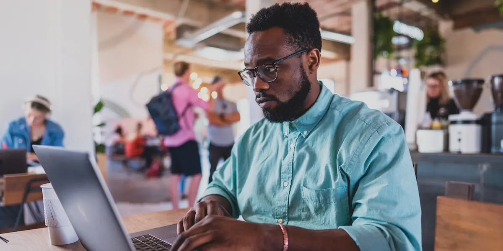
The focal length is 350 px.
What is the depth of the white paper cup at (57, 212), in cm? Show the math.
Opposite edges: (41, 185), (70, 243)
Real size: about 17.4 cm
Apparent size = sqrt((70 - 41)^2 + (243 - 185)^2) = 65 px
Distance = focal length * real size / apparent size = 350 * 17.4 / 65 = 93.7 cm
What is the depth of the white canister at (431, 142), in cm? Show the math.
Opposite edges: (416, 140), (444, 140)
Real size: about 18.8 cm
Apparent size = 444 - 416 = 28 px
Distance = focal length * real size / apparent size = 350 * 18.8 / 28 = 235.0 cm
